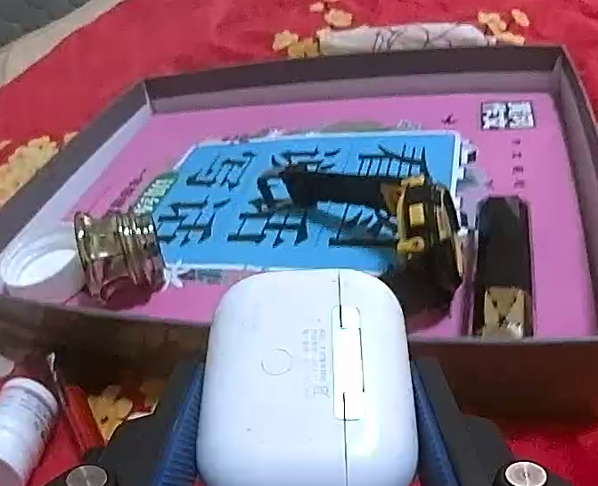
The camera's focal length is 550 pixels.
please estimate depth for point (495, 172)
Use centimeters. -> 25.7 cm, roughly.
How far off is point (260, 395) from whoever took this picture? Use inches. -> Somewhere near 3.9 in.
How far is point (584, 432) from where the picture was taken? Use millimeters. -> 153 mm from the camera.
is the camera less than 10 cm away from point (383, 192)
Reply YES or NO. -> NO
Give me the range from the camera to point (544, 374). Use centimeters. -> 14.8 cm.
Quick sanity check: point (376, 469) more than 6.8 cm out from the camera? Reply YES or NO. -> YES
